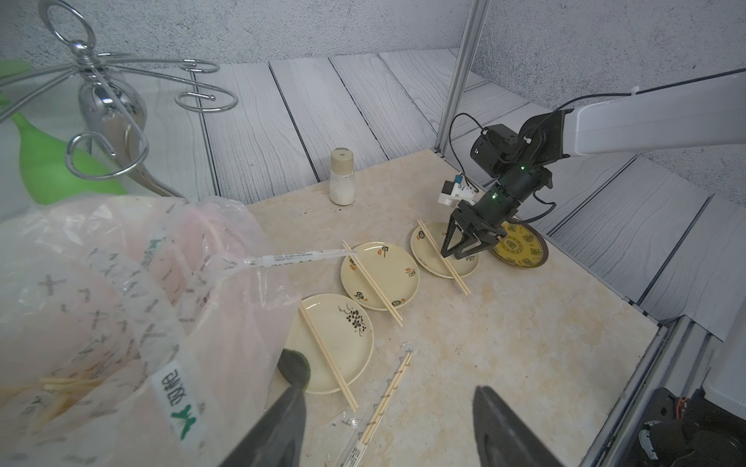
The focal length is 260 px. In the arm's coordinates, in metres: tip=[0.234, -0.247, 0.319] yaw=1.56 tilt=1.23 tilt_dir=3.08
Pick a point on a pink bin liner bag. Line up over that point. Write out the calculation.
Pink bin liner bag: at (121, 283)
Going straight down, the gripper lands: below the picture
Gap right in the picture ≈ -0.172 m
Gap up in the picture ≈ 0.077 m
Picture right, in the arm's axes = (cos(yaw), sin(yaw)) = (cos(1.56), sin(1.56)) = (0.011, 1.000)
Picture up, in the arm's axes = (-sin(yaw), cos(yaw)) = (-1.000, 0.011)
Move = gap right * picture right + gap up * picture up = -0.172 * (0.011, 1.000) + 0.077 * (-1.000, 0.011) = (-0.079, -0.171) m
New position = tip + move = (0.234, -0.247) + (-0.079, -0.171) = (0.155, -0.418) m
Length of the move = sqrt((-0.079)^2 + (-0.171)^2) = 0.188 m
Lined up already (within 0.02 m)? 0.188 >= 0.02, so no
